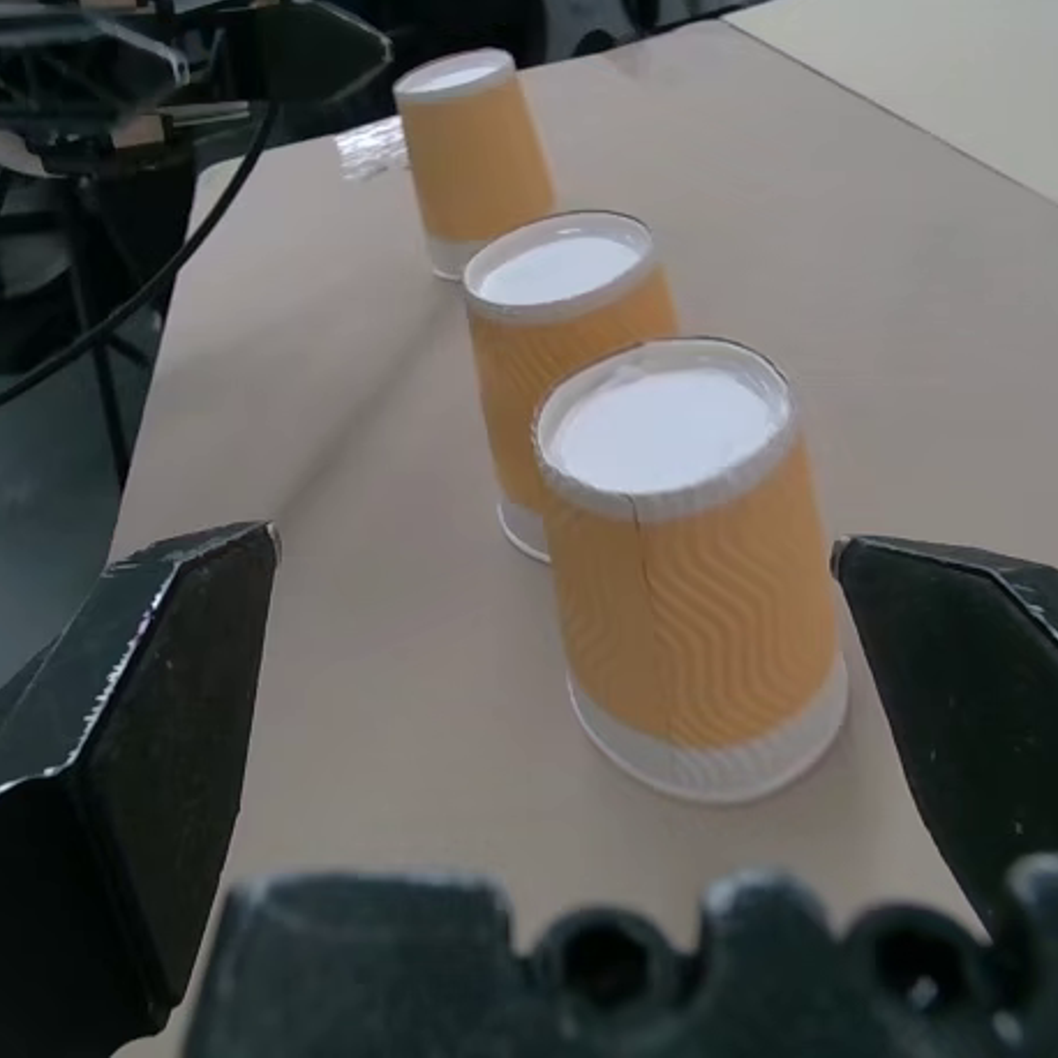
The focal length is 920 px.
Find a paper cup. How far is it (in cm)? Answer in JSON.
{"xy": [682, 516], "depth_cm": 16.6}
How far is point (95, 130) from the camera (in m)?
0.22
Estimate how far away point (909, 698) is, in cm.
9.0
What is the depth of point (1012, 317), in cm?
32.1
